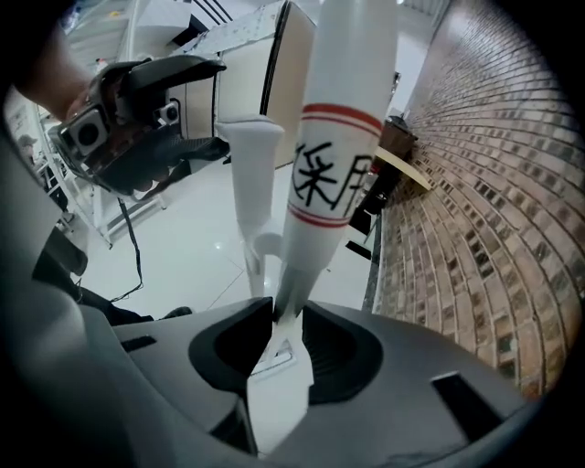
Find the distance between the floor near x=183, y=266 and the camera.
Seen from the camera, the floor near x=183, y=266 lies at a depth of 73.1 centimetres.
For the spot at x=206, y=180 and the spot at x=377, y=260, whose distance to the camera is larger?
Of the spot at x=206, y=180 and the spot at x=377, y=260, the one with the larger depth is the spot at x=206, y=180.
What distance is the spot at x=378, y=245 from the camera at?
The z-distance from the camera to the spot at x=378, y=245 is 112.8 centimetres.
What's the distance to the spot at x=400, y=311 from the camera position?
The camera is separated from the spot at x=400, y=311 by 50.1 centimetres.
